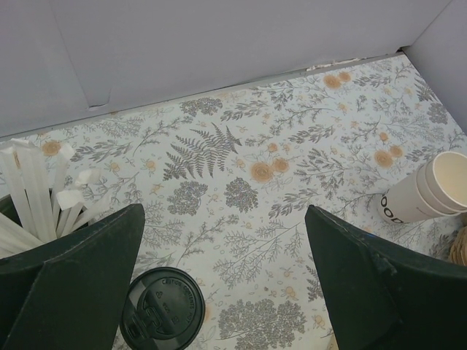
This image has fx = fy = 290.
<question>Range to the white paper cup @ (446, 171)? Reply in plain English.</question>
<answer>The white paper cup @ (446, 171) is at a depth of 40.9 cm.</answer>
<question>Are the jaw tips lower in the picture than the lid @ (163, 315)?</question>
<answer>No.</answer>
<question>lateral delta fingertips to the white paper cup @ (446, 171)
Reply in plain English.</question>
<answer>Compared with the fingertips, the white paper cup @ (446, 171) sits off to the side by 31.8 cm right.</answer>
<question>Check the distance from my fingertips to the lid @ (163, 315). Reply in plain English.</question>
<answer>The distance from the fingertips to the lid @ (163, 315) is 20.2 cm.</answer>
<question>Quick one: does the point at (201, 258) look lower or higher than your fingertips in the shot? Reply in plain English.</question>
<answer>The point at (201, 258) is lower in the shot.</answer>
